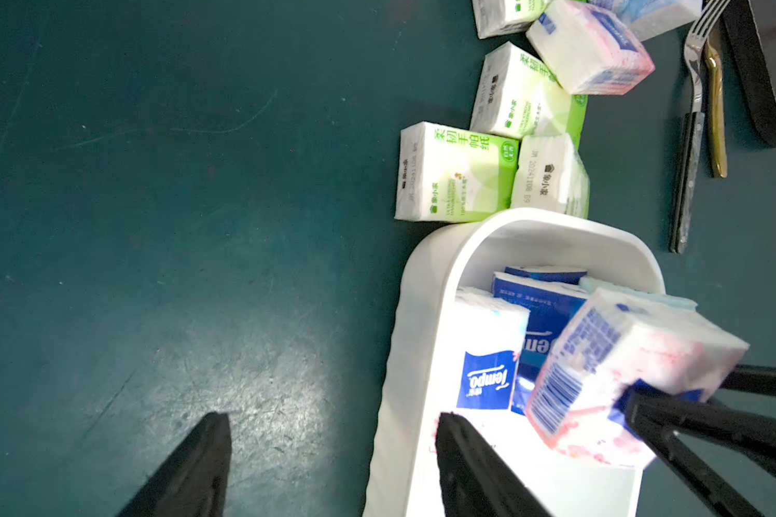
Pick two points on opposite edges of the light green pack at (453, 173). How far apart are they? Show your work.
True size ~ 7.2 cm
Edge pixels: (399, 170), (513, 178)
Apparent size = sqrt((513 - 399)**2 + (178 - 170)**2) = 114 px
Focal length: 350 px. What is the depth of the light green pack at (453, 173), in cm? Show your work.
Distance from the camera = focal length * true size / apparent size = 350 * 7.2 / 114 = 22.1 cm
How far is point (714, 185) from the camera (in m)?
0.322
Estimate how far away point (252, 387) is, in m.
0.198
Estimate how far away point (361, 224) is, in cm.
21.4
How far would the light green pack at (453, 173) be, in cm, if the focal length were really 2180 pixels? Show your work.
Distance from the camera = focal length * true size / apparent size = 2180 * 7.2 / 114 = 137.7 cm
